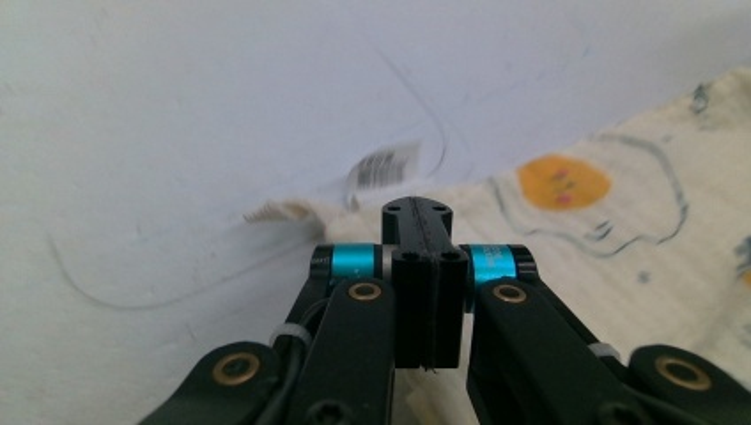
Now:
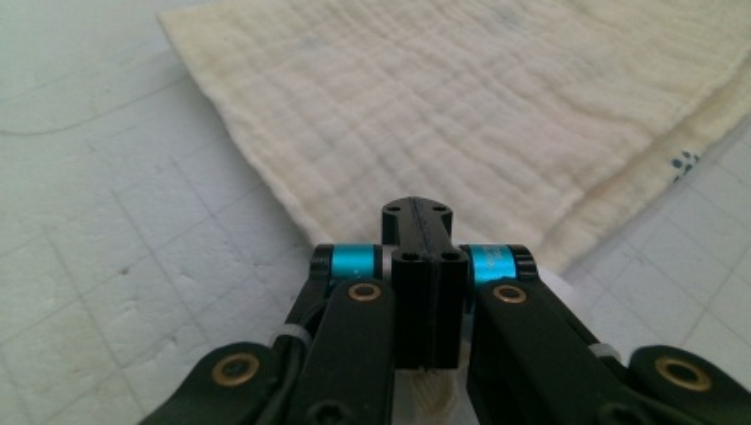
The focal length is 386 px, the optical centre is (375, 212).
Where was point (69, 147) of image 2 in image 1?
[168, 330]
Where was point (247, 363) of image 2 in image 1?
on the gripper
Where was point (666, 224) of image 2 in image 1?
out of view
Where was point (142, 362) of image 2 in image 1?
out of view
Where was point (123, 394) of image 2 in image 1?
out of view
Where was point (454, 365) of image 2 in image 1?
on the gripper
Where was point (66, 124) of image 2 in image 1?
[166, 297]
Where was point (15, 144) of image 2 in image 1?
[109, 318]
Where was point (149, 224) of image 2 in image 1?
out of view
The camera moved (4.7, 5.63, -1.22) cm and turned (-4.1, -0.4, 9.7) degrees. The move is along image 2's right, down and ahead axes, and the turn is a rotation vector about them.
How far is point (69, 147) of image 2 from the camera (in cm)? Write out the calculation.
Match in image 1: (168, 330)
Lens distortion: small
With the camera's turn undone = (168, 330) rotated by (4.1, 0.4, -9.7) degrees = (196, 332)
Disparity in y = 332 − 147 = 185 px
Pixels from centre = 332 − 212 = 120 px
Depth = (focal length × move down − pixels from centre × move ahead) / disparity = (386 × 5.63 − 120 × (-1.22)) / 185 = (2173.18 − (-146.4)) / 185 = 2319.58 / 185 = 12.5 cm
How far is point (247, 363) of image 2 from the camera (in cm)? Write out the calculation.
Match in image 1: it moves with the camera, so can't triangulate
Depth ≈ 5.7 cm
